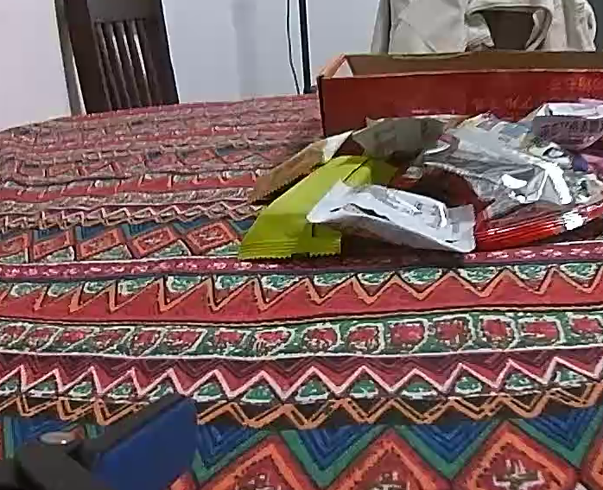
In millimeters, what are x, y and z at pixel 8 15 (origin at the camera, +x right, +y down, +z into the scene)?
(-451, -336, 856)

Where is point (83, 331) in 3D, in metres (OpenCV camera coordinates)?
(-0.099, 0.038, 0.277)

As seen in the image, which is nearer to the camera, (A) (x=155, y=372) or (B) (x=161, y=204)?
(A) (x=155, y=372)

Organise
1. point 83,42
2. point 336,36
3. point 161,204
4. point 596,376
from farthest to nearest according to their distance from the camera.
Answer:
point 336,36 → point 83,42 → point 161,204 → point 596,376

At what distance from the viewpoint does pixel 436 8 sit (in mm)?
1417

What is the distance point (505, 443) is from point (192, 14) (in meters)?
1.712

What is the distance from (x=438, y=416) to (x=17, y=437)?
14.7cm

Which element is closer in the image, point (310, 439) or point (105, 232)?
point (310, 439)

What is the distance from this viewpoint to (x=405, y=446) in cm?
18.6

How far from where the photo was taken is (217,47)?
6.320 ft

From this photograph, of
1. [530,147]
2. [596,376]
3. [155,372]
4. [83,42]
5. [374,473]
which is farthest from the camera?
[83,42]

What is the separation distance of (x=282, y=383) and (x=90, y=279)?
0.155 metres

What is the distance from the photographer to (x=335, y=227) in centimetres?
32.4

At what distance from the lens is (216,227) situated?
38.8cm

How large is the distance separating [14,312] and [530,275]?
0.253 metres

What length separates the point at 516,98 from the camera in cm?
46.9

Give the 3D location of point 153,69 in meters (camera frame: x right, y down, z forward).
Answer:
(-0.326, -0.371, 1.330)

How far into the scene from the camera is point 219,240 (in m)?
0.369

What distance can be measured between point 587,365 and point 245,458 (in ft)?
0.399

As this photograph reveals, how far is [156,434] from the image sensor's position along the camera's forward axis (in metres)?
0.116

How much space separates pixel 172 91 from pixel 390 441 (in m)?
1.284

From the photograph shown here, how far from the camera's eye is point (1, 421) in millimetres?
217
